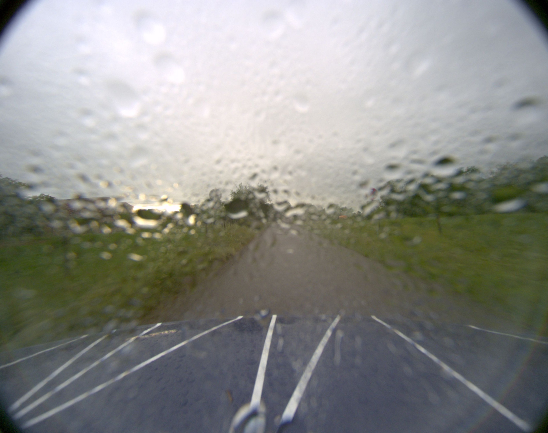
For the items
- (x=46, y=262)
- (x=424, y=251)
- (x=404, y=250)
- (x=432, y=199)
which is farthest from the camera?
(x=432, y=199)

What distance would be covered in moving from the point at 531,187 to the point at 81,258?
101125 millimetres

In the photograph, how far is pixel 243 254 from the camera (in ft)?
30.4

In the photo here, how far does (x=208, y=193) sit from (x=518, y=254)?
10112mm

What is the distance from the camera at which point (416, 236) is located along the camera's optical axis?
826 cm

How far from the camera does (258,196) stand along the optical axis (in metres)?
30.4

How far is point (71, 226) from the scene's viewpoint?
33.3m

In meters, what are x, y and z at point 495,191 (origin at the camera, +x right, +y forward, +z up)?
(67.65, 59.04, 8.22)

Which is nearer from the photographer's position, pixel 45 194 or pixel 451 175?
pixel 45 194

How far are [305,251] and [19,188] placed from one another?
35440 mm

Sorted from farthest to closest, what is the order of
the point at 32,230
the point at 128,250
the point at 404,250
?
the point at 32,230, the point at 128,250, the point at 404,250

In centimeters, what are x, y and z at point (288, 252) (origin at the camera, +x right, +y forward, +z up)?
(62, 911, -160)

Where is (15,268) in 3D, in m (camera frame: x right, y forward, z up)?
(-9.04, 6.70, -1.74)

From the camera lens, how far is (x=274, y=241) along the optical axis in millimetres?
13265

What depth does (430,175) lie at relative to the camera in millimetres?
79638

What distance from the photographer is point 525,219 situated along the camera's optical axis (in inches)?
463

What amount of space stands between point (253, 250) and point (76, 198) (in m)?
54.0

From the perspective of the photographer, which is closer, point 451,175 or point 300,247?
point 300,247

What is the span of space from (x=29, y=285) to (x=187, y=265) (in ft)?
11.7

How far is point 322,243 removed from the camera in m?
11.9

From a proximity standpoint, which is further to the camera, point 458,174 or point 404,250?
point 458,174

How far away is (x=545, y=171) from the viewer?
49953 millimetres

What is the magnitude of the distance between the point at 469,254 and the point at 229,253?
779cm
